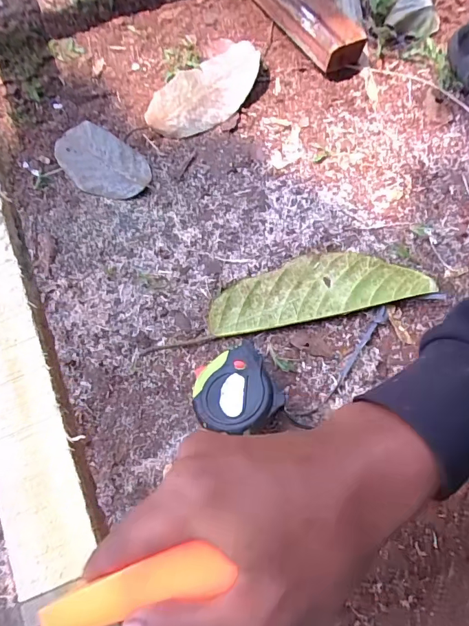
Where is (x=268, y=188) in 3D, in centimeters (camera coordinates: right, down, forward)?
(4.2, -15.4, 51.8)

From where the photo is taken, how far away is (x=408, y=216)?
49.9 cm

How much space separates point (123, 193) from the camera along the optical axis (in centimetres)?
51.5

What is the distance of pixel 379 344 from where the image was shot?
445 mm

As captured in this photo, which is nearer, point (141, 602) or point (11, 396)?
point (141, 602)

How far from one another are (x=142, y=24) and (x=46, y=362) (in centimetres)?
53.9

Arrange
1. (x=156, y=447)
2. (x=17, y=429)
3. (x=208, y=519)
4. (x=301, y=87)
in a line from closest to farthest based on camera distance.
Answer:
(x=208, y=519) → (x=17, y=429) → (x=156, y=447) → (x=301, y=87)

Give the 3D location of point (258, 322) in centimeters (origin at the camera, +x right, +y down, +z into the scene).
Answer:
(2.6, 1.1, 44.7)

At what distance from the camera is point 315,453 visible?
0.610ft

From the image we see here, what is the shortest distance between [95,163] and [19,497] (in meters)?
0.394

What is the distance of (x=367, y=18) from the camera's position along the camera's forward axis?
60.1 cm

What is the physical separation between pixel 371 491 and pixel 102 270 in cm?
39.0

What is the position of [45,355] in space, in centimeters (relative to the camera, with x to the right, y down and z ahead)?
(-14.5, 3.2, 32.1)

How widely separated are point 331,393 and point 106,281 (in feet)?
0.899

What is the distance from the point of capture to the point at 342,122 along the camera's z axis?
0.553 metres

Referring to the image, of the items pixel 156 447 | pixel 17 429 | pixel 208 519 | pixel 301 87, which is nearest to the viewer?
pixel 208 519

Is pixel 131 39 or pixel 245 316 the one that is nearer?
pixel 245 316

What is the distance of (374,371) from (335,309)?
7.6cm

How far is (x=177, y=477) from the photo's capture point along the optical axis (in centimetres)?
16.7

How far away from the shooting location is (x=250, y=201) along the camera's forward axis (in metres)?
0.509

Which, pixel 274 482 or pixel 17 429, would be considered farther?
pixel 17 429

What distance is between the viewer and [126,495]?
399mm

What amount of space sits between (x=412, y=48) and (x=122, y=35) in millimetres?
414
